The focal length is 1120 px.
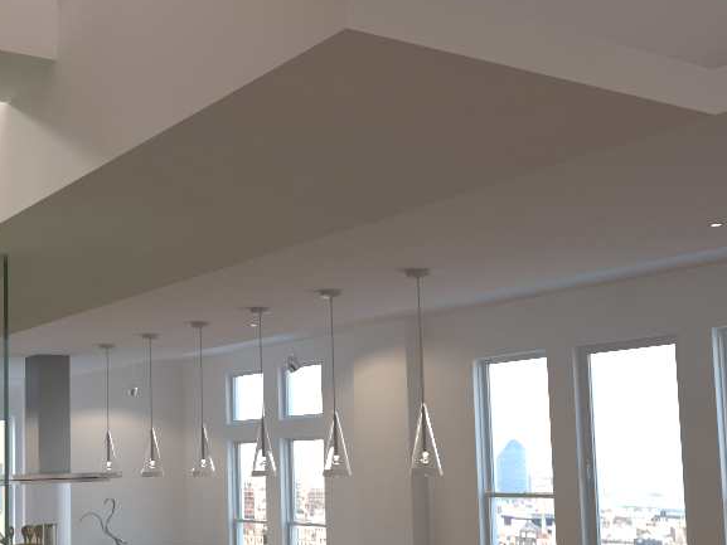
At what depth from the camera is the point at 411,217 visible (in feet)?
13.9

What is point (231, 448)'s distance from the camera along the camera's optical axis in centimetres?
1112

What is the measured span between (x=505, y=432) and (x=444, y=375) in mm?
694

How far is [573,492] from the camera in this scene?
747 centimetres

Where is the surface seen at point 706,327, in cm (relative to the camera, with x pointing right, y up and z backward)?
(203, -33, -677)

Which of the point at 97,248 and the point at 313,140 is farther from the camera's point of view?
the point at 97,248

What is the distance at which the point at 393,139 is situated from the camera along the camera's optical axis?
227 cm

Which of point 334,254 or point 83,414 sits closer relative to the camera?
point 334,254

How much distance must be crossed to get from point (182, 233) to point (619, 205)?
5.97 ft

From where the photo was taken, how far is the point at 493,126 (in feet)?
7.28

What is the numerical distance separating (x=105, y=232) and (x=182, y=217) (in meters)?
0.28

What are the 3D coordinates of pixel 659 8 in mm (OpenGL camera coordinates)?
(604, 539, -2374)

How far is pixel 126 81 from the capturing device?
2292 millimetres

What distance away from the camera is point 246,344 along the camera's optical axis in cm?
1033

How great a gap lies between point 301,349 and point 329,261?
5125 millimetres

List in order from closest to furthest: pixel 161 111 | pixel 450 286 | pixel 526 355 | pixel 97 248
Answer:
pixel 161 111 → pixel 97 248 → pixel 450 286 → pixel 526 355

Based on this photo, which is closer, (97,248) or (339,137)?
(339,137)

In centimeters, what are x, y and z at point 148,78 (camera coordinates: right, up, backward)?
(-43, 38, -221)

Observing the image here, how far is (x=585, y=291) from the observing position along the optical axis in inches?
297

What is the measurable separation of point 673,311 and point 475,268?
6.65ft

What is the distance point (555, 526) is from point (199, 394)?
4.99 meters

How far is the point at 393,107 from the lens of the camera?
207cm

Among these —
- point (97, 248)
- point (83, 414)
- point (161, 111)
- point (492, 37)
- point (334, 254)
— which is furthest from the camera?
point (83, 414)
